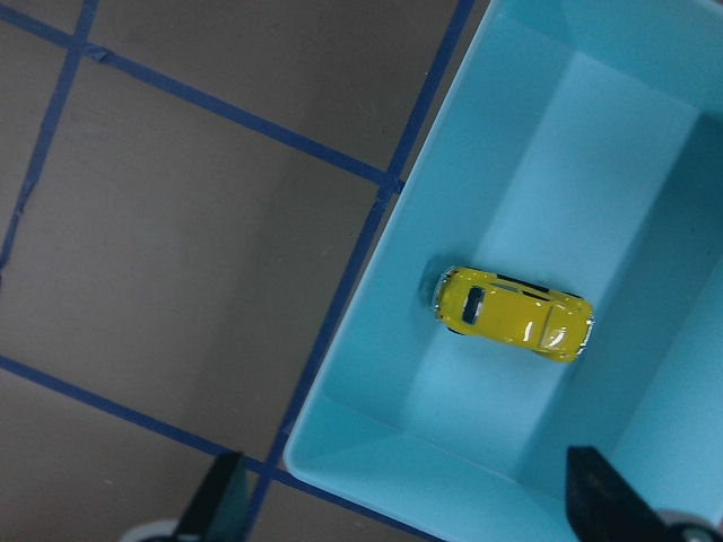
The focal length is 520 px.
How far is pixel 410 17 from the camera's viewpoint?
358 millimetres

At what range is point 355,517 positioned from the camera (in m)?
0.41

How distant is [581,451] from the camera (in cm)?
13.8

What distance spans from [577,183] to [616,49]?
0.294 ft

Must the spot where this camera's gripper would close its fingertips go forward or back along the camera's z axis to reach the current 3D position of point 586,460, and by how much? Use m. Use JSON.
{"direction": "back", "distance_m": 0.025}

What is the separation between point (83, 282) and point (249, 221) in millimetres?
135

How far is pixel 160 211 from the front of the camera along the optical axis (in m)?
0.38

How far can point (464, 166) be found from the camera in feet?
1.22

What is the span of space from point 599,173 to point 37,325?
1.414 feet

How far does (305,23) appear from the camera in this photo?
0.36m

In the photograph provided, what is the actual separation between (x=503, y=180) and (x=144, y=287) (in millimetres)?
275

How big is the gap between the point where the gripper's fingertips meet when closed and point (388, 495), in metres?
0.18

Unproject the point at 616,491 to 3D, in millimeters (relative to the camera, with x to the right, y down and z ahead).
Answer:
(57, 51, 119)

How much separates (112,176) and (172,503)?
258 millimetres

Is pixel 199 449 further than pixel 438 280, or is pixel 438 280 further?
pixel 199 449

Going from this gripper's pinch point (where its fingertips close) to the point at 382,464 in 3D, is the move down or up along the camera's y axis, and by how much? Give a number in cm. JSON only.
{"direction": "down", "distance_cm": 7.1}

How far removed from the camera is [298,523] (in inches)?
16.31

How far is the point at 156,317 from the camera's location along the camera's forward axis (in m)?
0.39

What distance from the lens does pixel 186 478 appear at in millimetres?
411

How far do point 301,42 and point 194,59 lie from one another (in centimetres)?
7.6

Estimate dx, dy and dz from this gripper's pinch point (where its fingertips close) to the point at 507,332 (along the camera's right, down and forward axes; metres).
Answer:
(0.083, -0.016, 0.191)

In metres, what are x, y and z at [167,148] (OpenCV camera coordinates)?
(-0.144, -0.086, 0.375)

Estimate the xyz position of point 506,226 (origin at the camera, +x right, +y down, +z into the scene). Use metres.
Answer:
(0.099, -0.030, 0.376)
